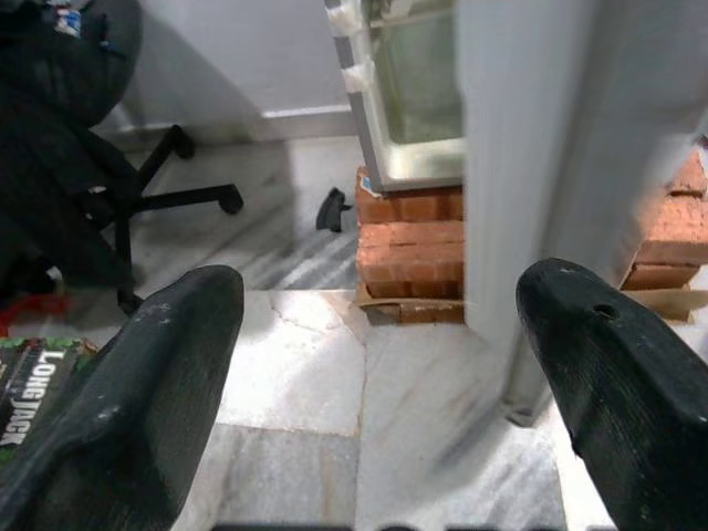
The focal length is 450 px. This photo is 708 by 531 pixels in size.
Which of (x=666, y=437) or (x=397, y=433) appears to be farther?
(x=397, y=433)

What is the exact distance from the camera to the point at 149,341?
2.54 inches

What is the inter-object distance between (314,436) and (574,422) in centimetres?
80.5

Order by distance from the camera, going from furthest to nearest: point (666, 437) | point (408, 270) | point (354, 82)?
point (408, 270) > point (354, 82) > point (666, 437)

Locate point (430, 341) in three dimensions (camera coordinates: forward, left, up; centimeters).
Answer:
(87.3, -14.4, -14.9)

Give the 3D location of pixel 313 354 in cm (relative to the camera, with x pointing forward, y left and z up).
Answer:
(90.8, 8.7, -18.2)

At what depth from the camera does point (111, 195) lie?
0.81 metres

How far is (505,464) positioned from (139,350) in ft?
2.60

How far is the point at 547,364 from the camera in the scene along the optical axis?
0.296 ft

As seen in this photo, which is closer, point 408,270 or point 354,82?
point 354,82

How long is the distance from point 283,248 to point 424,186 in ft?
1.36

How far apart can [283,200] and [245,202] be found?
108mm

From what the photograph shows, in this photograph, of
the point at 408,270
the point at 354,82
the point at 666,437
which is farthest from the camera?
the point at 408,270

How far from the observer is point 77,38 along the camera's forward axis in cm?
74.6

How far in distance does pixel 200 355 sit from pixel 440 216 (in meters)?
0.81

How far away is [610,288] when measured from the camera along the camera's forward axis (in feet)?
0.26

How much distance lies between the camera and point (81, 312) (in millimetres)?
1089

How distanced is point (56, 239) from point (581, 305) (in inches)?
36.80

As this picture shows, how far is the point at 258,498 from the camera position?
0.79 meters

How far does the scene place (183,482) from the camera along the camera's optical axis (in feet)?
0.24

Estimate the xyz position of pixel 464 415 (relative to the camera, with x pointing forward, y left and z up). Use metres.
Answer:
(0.789, -0.189, -0.266)

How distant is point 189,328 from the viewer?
0.235 ft

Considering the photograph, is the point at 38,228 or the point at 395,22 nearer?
the point at 395,22
